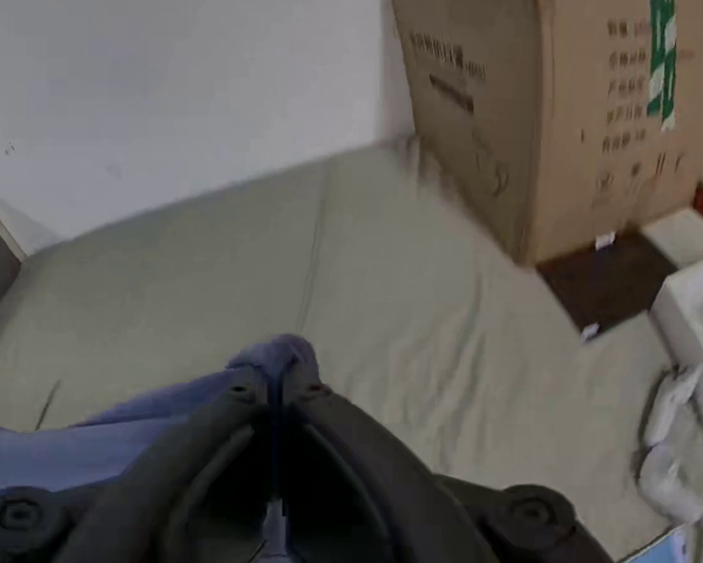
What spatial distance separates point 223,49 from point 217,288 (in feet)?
2.015

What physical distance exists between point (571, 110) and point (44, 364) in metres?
1.092

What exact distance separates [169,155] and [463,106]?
0.809m

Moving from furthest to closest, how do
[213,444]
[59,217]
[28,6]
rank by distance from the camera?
[59,217] > [28,6] > [213,444]

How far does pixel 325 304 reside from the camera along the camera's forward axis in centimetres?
62.5

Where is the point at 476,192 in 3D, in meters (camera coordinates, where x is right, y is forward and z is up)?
(0.268, 0.724, 0.176)

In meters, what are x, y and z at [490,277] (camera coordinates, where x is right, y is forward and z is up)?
(0.239, 0.601, 0.001)

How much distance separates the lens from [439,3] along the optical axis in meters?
0.540

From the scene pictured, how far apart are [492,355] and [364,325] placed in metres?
0.204

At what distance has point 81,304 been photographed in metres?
0.731

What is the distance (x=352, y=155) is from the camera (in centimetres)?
98.4

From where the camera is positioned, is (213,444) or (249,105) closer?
(213,444)

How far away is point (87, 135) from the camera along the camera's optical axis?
2.627 ft

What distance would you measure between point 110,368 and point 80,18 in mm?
897

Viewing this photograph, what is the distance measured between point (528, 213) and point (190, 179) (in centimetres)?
91.5

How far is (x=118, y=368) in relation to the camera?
57.6 centimetres

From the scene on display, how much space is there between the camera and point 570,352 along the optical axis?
1.566 ft

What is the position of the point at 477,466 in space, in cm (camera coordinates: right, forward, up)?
(16.3, 40.3, -22.9)

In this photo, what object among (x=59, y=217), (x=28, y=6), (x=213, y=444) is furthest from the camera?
(x=59, y=217)

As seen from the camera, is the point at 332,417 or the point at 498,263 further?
the point at 498,263

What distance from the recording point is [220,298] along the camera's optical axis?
67.5 cm

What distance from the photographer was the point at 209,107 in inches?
33.32

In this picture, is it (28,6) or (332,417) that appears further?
(28,6)
